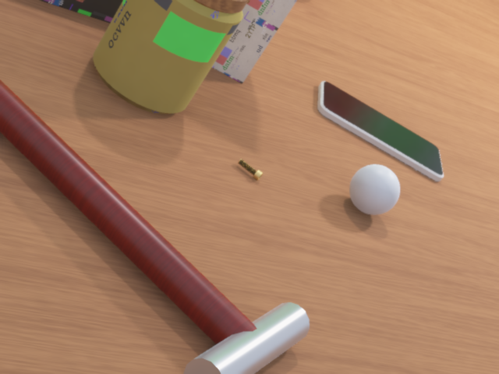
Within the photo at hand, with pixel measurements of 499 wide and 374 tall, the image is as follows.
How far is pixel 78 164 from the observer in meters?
0.678

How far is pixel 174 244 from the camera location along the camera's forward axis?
714 mm

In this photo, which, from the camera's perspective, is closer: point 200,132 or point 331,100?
point 200,132

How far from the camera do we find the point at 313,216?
2.801 ft

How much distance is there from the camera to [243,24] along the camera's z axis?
3.110ft

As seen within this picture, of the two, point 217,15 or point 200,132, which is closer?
point 217,15

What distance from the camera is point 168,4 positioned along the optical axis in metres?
0.787

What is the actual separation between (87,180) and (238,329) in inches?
5.35

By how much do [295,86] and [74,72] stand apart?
0.283m

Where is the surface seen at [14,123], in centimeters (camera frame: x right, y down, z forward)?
(-15.2, -4.1, 68.7)

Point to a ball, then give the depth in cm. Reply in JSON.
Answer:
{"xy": [374, 189], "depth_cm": 88.1}

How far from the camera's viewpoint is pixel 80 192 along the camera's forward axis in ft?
2.201

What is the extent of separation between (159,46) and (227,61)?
0.564 feet

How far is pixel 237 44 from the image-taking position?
3.142 feet

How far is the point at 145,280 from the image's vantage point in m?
0.665

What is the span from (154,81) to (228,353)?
0.280 meters

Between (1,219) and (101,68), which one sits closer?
(1,219)

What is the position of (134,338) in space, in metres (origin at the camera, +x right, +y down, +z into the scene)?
(-0.067, 0.088, 0.616)
